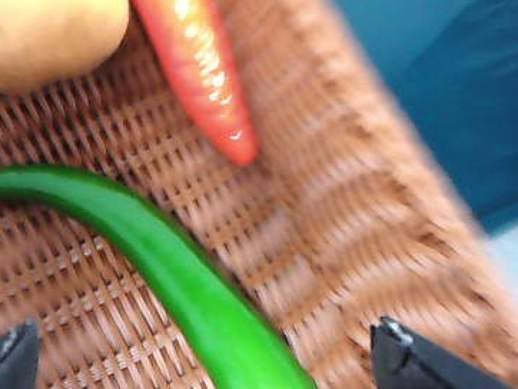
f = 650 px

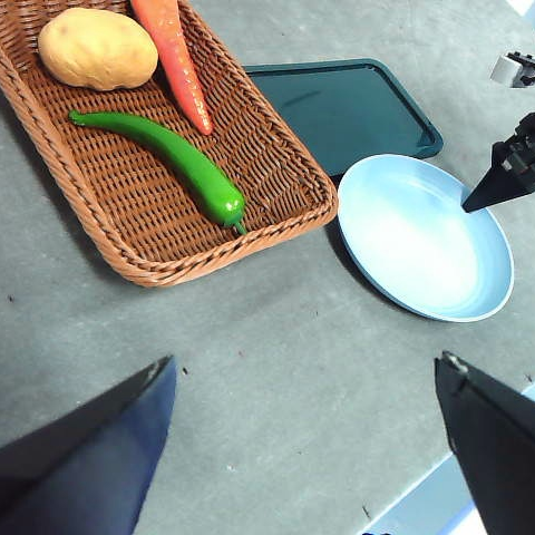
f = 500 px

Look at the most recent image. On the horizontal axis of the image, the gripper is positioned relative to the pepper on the right.
